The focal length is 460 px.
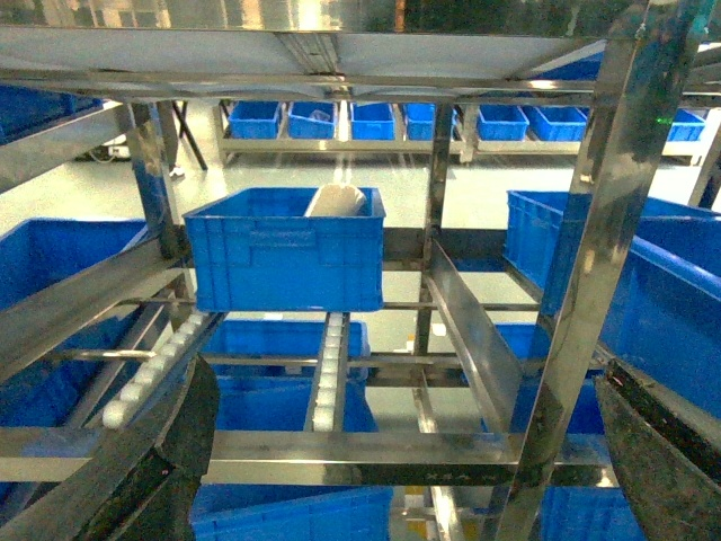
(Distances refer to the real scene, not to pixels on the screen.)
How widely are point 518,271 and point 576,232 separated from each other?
2.416 ft

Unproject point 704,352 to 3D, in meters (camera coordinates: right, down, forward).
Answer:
(0.343, 0.071, 0.468)

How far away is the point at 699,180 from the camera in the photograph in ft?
3.440

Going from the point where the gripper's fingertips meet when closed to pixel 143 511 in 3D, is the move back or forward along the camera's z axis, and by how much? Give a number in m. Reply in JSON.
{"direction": "back", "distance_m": 0.023}

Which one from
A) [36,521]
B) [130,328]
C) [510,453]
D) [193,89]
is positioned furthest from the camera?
[130,328]

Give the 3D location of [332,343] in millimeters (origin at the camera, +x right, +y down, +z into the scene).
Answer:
(-57, 91, 691)

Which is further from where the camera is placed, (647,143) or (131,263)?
(131,263)

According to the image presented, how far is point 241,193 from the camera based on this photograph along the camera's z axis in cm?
102.9

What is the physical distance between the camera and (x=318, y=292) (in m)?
0.757

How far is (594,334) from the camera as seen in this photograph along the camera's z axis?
1.203 ft

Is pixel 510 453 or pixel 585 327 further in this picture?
pixel 510 453

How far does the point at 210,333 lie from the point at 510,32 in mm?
661

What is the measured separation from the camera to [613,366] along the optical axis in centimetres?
9.4

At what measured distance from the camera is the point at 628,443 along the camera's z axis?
0.087 meters

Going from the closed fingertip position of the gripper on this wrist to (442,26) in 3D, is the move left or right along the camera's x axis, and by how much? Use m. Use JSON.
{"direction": "right", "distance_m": 0.032}

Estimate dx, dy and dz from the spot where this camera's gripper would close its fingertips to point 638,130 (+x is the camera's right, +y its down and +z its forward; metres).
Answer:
(0.161, -0.120, 0.189)

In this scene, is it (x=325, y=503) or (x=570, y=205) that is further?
(x=325, y=503)

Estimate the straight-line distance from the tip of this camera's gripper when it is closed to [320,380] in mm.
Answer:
514

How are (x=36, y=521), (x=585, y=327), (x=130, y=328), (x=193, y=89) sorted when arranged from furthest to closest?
1. (x=130, y=328)
2. (x=193, y=89)
3. (x=585, y=327)
4. (x=36, y=521)

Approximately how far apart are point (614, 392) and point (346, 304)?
0.686 metres

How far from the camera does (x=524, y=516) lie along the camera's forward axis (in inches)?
19.64

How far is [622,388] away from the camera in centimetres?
8.9

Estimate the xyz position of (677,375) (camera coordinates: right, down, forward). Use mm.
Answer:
(346, 105, 514)

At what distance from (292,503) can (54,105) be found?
0.772m

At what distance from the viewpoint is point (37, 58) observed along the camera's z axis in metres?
0.433

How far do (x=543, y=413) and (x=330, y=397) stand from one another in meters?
0.256

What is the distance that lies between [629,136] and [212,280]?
2.052 ft
